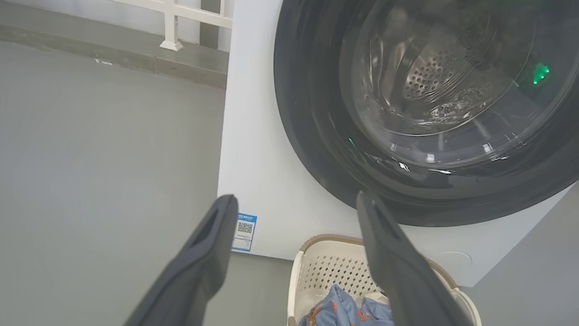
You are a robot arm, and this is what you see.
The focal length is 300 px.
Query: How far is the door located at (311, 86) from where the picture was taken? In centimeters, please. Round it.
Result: The camera is 38 centimeters from the door located at (311, 86).
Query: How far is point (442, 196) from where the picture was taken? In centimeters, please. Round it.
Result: The camera is 46 centimeters from point (442, 196).
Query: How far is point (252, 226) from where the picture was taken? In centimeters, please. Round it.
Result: The camera is 57 centimeters from point (252, 226).
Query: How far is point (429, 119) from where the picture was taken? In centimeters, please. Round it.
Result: The camera is 47 centimeters from point (429, 119).
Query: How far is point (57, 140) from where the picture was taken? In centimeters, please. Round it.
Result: The camera is 78 centimeters from point (57, 140).
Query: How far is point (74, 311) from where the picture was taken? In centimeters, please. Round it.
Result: The camera is 49 centimeters from point (74, 311).
